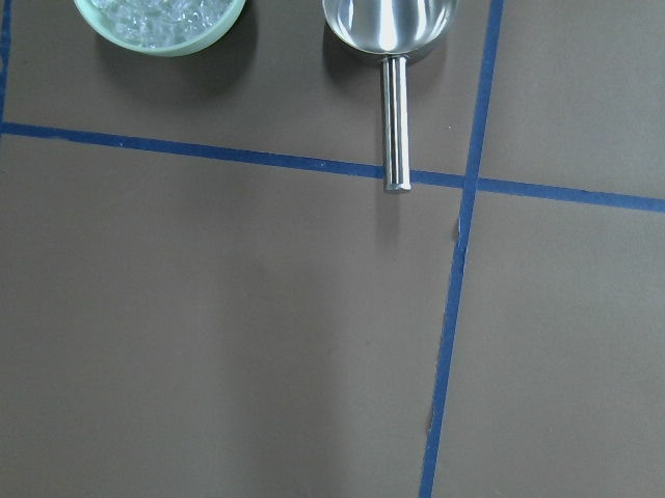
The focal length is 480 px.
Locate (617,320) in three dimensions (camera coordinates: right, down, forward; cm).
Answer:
(22.1, 5.7, 37.4)

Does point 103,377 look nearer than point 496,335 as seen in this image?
No

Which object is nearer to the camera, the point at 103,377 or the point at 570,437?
the point at 570,437

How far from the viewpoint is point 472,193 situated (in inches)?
14.95

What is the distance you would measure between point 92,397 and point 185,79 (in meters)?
0.280

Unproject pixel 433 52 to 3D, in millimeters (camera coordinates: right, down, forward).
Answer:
(79, -154, 379)

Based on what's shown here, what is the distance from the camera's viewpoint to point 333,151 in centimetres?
38.7

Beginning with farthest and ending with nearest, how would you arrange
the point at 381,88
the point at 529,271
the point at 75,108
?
the point at 75,108 > the point at 529,271 > the point at 381,88

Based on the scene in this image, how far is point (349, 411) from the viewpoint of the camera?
1.289 feet

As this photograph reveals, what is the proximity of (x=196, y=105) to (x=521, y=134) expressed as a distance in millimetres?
261

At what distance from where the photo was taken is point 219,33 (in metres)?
0.352

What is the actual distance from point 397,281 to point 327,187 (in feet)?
0.311

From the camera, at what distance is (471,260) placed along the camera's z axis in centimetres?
38.1

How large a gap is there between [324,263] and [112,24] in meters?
0.241

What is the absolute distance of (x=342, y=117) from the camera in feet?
1.265

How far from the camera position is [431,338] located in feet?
1.266

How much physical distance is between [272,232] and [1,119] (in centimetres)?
25.3

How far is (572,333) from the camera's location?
1.237 ft

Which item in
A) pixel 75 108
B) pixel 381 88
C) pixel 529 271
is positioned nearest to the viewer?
pixel 381 88

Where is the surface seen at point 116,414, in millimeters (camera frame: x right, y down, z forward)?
(-184, 142, 408)

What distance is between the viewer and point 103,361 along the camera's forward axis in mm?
408

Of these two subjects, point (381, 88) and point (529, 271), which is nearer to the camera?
point (381, 88)

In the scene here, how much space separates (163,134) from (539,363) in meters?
0.356
